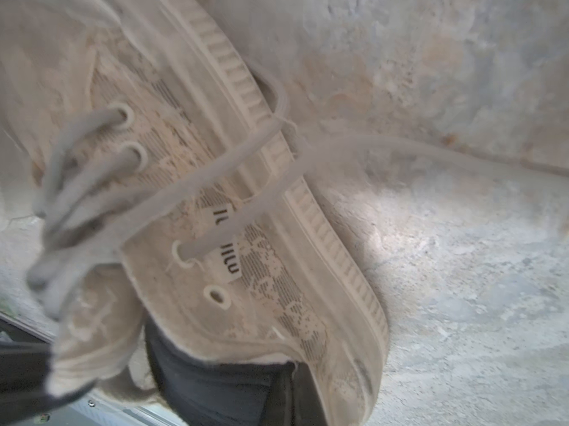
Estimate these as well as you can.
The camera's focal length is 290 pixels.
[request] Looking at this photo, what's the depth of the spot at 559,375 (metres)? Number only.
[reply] 0.133
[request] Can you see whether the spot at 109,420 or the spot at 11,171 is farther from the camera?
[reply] spot at 109,420
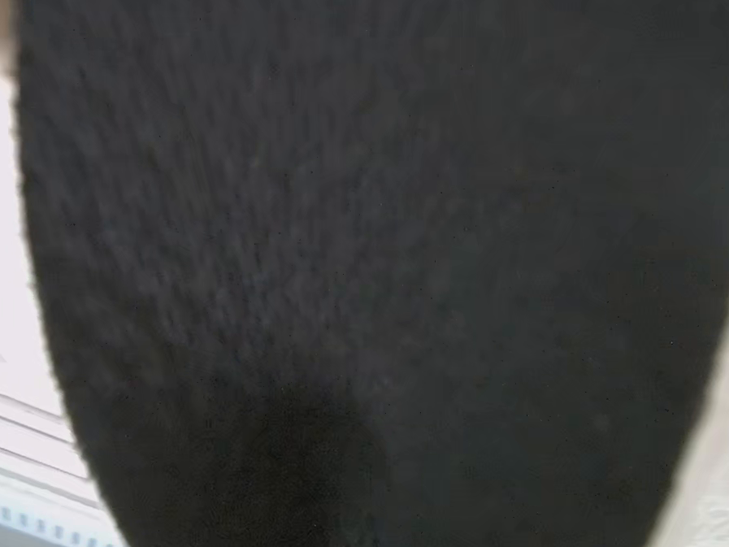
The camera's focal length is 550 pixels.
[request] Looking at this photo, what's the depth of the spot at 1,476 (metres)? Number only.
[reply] 0.286
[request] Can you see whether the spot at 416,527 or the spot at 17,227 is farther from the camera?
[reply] spot at 17,227
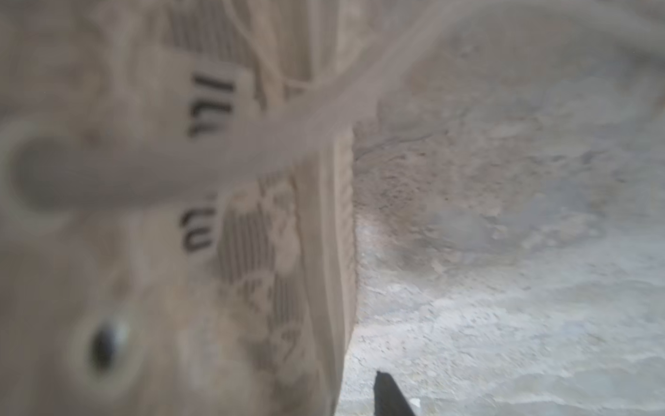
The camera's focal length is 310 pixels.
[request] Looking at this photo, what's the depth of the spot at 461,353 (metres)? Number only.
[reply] 0.133
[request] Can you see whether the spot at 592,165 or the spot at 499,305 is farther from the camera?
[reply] spot at 499,305
